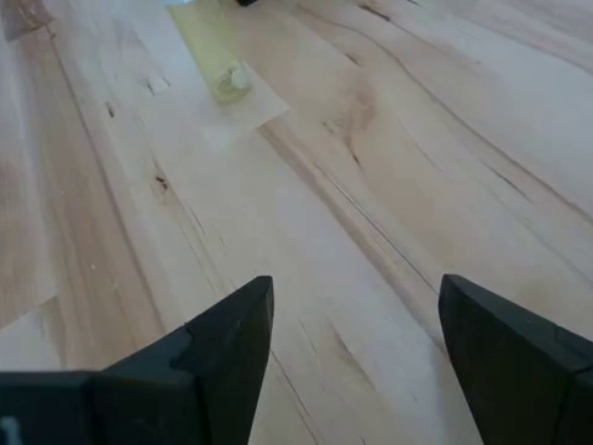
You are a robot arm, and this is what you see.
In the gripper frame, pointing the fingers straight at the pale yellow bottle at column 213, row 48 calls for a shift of 2.5 in to the left and 2.6 in up.
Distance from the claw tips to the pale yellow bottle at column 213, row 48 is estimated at 5.9 in.
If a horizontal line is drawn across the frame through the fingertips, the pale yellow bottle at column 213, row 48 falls above it.
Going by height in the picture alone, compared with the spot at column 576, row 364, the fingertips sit higher.
